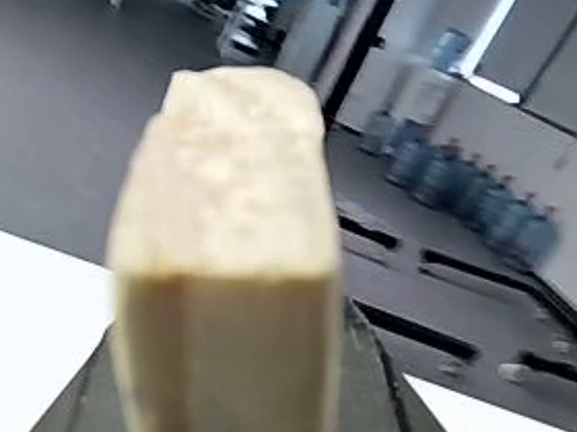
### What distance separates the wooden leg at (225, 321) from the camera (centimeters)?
4.7 centimeters.

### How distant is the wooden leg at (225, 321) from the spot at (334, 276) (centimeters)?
~0.9 centimeters

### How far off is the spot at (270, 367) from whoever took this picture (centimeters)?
4.9 centimeters.

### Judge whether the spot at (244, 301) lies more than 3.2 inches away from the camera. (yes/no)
No.

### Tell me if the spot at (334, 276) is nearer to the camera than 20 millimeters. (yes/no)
No.

